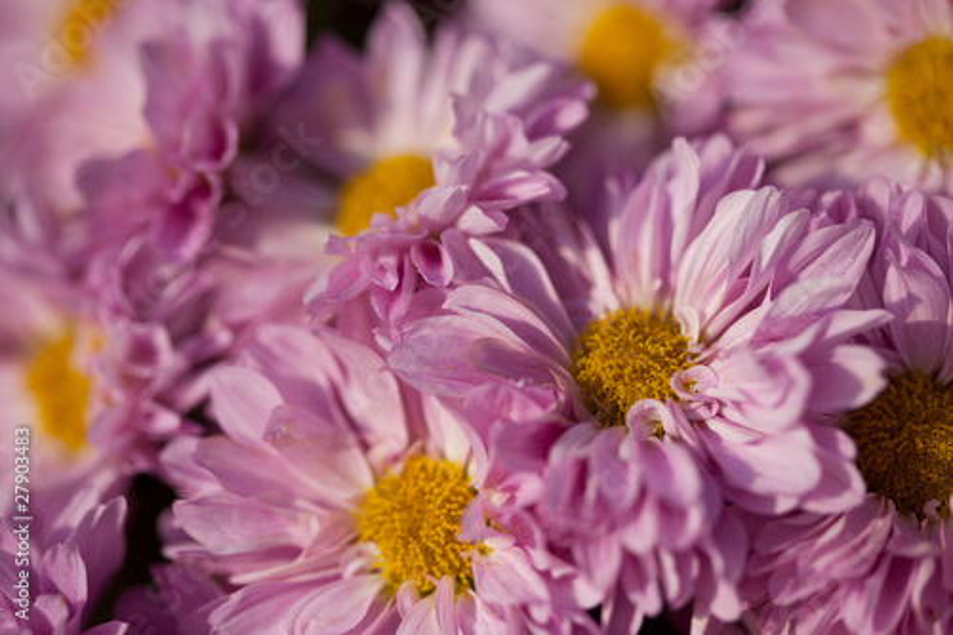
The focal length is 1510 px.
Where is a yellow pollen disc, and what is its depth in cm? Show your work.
Position in the image: (420, 525)
Edges: (418, 458), (422, 594)
Span in pixels = √((422 − 418)² + (594 − 458)²) = 136 px
Physical span ≈ 1.4 cm
Distance from the camera = focal length × physical span / span in pixels = 1510 × 1.4 / 136 = 15.5 cm
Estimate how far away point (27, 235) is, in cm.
18.4
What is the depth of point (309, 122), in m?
0.194
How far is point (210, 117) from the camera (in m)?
0.177
